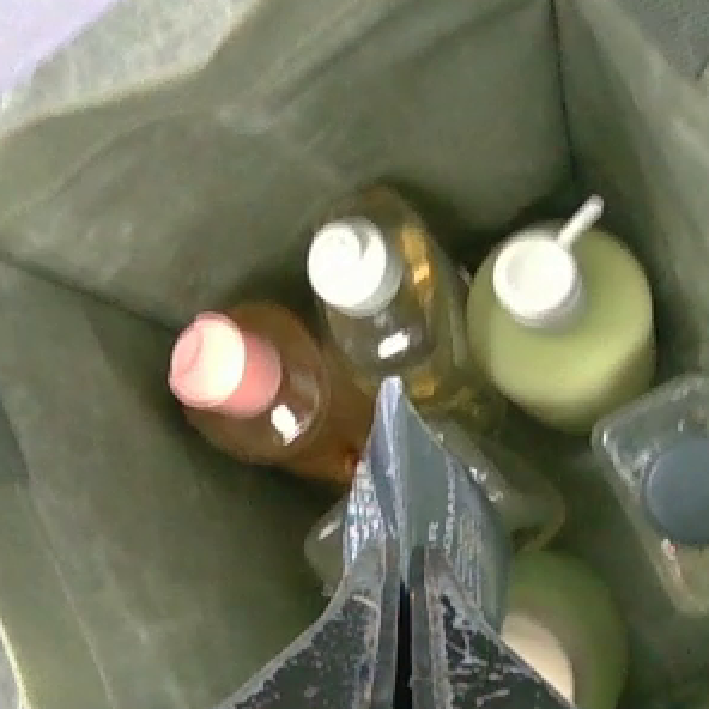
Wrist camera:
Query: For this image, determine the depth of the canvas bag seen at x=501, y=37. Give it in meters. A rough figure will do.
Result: The depth is 0.30 m.
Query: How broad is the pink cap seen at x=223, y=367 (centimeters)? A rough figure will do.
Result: My estimate is 4 cm.
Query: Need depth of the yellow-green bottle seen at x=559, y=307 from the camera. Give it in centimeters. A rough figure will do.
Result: 33 cm from the camera.
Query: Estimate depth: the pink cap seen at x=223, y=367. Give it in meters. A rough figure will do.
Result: It's roughly 0.33 m from the lens.
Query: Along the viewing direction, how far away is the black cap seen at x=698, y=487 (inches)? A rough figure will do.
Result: 12 in or so.
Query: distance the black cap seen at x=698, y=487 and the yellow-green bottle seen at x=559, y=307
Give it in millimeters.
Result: They're about 82 mm apart.
